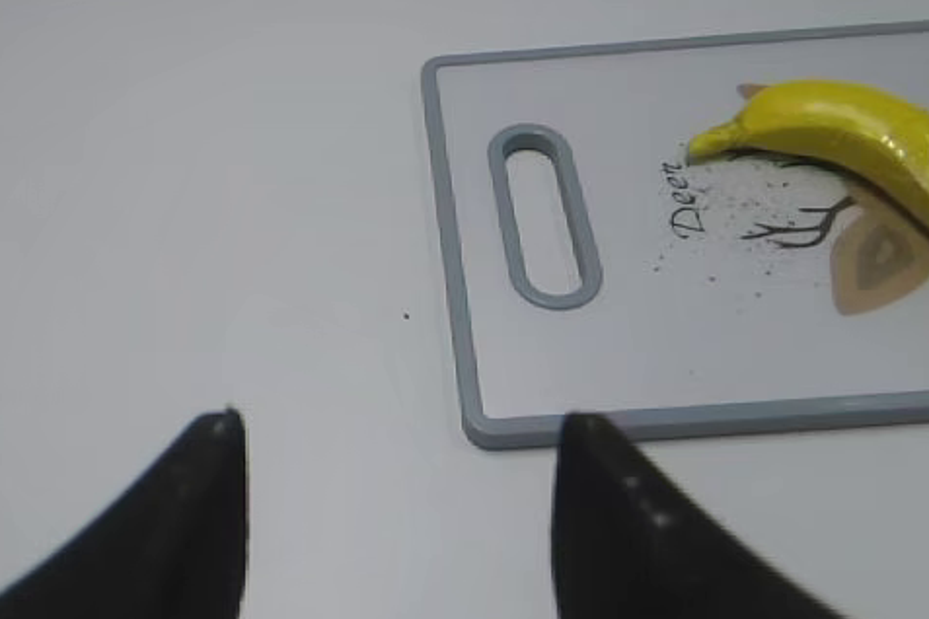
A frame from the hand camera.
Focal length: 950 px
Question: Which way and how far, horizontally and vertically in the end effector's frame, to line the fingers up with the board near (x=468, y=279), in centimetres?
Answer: 3.4 cm to the right, 9.5 cm down

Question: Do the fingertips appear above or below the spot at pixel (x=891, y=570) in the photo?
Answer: above

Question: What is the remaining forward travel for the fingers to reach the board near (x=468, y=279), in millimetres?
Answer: about 287 mm

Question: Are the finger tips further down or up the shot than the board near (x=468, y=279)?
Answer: down

